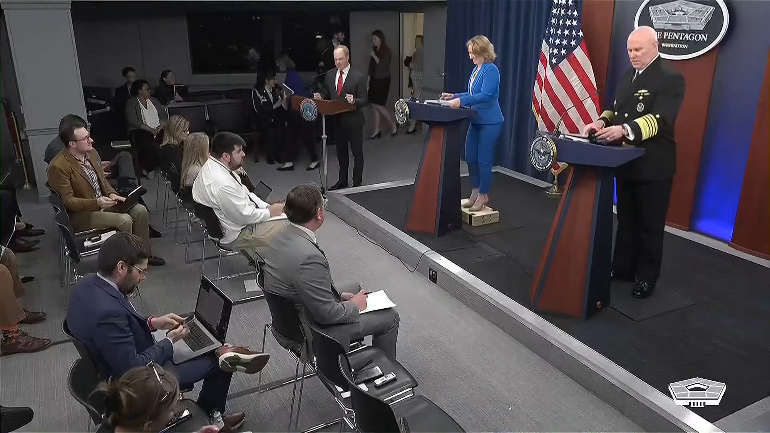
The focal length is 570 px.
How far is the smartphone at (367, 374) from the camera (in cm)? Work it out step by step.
Edges: (354, 380), (382, 371)
True span parallel to the image plane: about 13.6 cm
Span in the image = sqrt((382 - 354)^2 + (380 - 371)^2) = 29 px
Depth = focal length * true span / span in the image = 570 * 13.6 / 29 = 267.3 cm
